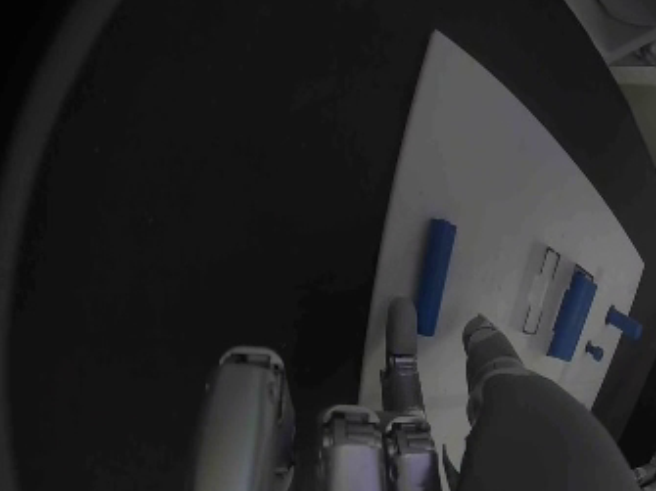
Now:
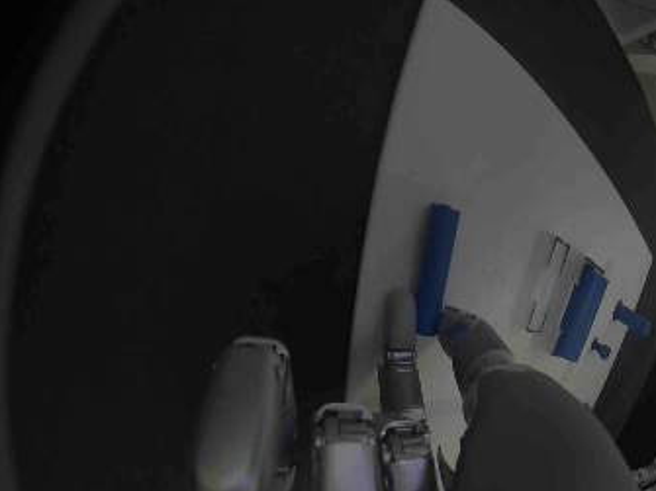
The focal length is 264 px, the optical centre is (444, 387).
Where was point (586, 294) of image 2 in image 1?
[577, 298]
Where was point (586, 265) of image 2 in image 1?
[576, 271]
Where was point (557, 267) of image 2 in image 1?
[549, 273]
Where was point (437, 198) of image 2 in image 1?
[437, 213]
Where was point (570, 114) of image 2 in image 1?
[559, 134]
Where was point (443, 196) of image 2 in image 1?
[442, 212]
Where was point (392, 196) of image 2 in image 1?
[403, 213]
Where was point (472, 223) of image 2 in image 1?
[469, 236]
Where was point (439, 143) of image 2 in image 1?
[442, 167]
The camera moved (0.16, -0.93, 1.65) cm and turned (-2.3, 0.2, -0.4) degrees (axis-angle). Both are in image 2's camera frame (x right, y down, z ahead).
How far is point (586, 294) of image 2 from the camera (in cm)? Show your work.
In image 1: (577, 298)
Lens distortion: too large to triangulate
Depth ≈ 17.3 cm
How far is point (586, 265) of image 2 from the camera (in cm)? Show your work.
In image 1: (576, 271)
Lens distortion: too large to triangulate
Depth ≈ 17.2 cm
